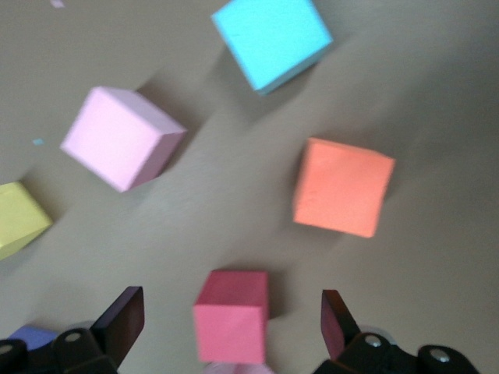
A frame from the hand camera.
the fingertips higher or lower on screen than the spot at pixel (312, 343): higher
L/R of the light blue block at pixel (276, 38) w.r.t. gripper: right
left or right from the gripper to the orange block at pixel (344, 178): right
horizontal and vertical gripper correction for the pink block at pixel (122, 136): left: 9.2 cm, then up: 9.8 cm
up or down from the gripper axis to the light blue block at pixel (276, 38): up
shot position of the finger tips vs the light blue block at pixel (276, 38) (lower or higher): lower
